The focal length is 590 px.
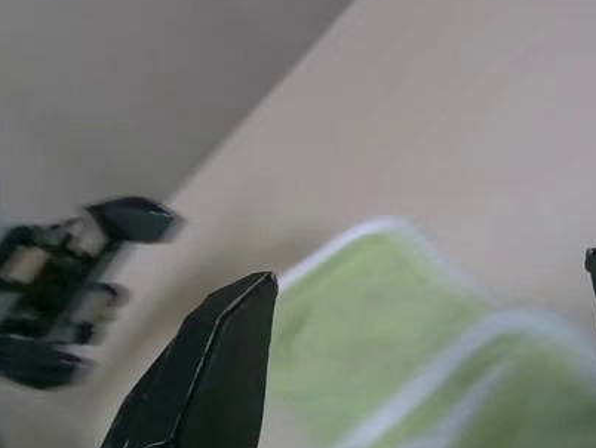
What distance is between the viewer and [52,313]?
314 millimetres

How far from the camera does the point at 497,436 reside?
0.225 m

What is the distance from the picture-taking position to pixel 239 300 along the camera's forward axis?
0.113 m

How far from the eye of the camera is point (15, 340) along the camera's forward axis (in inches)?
12.04

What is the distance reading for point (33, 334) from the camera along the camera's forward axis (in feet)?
1.011

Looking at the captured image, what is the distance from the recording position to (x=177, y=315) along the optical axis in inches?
17.35

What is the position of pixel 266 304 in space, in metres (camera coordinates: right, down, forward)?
(-0.006, 0.017, 0.125)

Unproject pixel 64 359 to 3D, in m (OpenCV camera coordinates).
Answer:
(-0.118, 0.070, 0.309)

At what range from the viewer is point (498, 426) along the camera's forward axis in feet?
0.750

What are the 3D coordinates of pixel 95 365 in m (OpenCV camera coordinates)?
(-0.153, 0.108, 0.458)

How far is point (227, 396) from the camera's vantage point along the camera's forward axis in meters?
0.098

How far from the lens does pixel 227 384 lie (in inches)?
3.88
